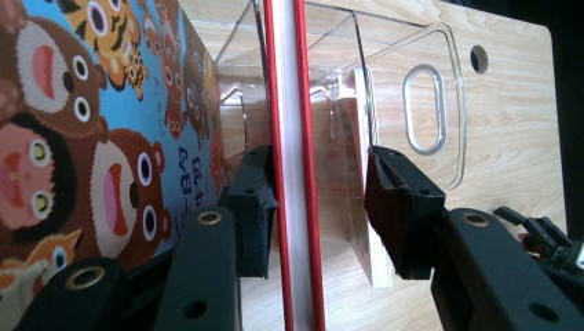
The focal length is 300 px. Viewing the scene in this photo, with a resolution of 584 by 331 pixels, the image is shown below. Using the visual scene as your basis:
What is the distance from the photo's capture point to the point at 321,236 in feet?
1.153

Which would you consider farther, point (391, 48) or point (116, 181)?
point (391, 48)

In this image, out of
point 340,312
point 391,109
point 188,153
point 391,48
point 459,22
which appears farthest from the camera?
point 459,22

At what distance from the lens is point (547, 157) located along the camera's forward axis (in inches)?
23.31

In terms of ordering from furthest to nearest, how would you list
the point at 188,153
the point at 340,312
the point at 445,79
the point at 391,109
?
the point at 391,109 → the point at 340,312 → the point at 445,79 → the point at 188,153

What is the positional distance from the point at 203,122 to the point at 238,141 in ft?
0.345

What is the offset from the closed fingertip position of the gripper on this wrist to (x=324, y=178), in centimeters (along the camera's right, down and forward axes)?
(2.8, 1.4, 24.0)

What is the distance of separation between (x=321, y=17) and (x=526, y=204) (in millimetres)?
556

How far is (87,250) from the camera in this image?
68mm

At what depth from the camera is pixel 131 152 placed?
0.094m

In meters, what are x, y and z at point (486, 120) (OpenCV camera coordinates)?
(0.332, -0.076, 0.506)

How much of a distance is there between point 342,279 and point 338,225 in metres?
0.066

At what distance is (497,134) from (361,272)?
361mm

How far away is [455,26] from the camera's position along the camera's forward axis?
0.479 m

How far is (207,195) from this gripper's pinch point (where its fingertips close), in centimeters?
11.2

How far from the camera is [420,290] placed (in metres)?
0.422

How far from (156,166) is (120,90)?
3.3 cm

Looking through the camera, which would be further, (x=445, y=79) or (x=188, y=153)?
(x=445, y=79)

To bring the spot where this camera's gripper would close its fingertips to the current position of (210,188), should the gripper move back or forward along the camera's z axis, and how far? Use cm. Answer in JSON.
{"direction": "forward", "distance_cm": 9.7}

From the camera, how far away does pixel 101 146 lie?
0.253 feet

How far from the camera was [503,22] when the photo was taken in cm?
53.8

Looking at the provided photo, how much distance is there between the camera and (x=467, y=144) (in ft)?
1.575

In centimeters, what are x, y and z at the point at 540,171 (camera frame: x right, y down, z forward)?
(48.5, 1.2, 57.8)

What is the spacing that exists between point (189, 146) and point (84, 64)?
3.68 inches

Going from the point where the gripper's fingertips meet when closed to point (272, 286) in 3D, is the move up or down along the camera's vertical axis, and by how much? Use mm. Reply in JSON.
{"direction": "down", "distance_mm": 128}

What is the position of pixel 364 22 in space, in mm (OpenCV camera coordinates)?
(59, -116, 243)

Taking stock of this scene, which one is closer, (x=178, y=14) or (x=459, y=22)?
(x=178, y=14)
